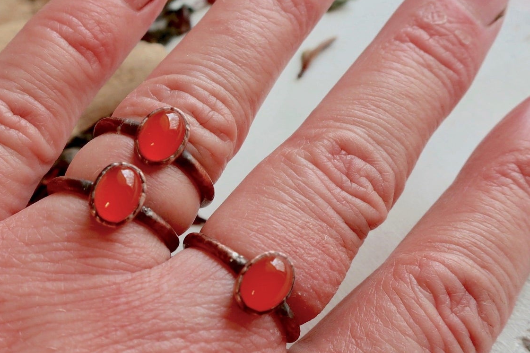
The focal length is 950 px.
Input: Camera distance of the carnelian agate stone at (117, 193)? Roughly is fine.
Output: The carnelian agate stone at (117, 193) sits about 123 mm away.
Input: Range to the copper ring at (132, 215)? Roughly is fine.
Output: Close to 124 mm.
